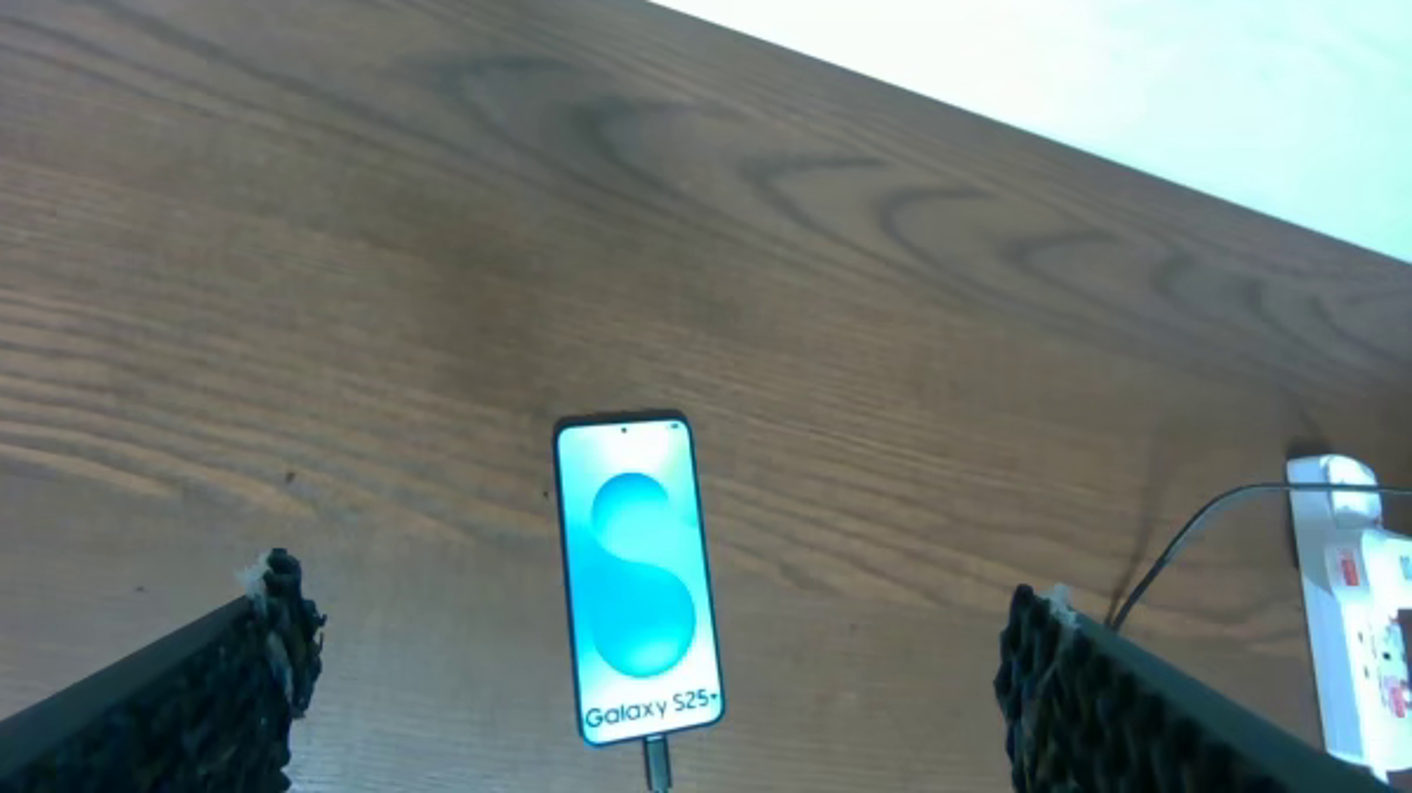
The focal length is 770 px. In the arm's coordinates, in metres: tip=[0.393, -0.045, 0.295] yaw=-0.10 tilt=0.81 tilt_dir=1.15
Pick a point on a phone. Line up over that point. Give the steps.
Phone: pixel (645, 652)
Spot straight below the gripper: (464, 615)
Gap right in the picture ≈ 0.089 m
Gap up in the picture ≈ -0.017 m
Picture right, in the arm's axes = (cos(yaw), sin(yaw)) = (cos(-0.10), sin(-0.10)) = (0.995, -0.100)
Picture up, in the arm's axes = (-sin(yaw), cos(yaw)) = (0.100, 0.995)
Move = gap right · picture right + gap up · picture up = 0.089 · (0.995, -0.100) + (-0.017) · (0.100, 0.995) = (0.087, -0.026) m
Target = tip + move = (0.393, -0.045) + (0.087, -0.026) = (0.480, -0.071) m
Distance to move = √(0.087² + (-0.026)²) = 0.091 m
Lined up before moving (within 0.02 m)? 0.091 ≥ 0.02, so no
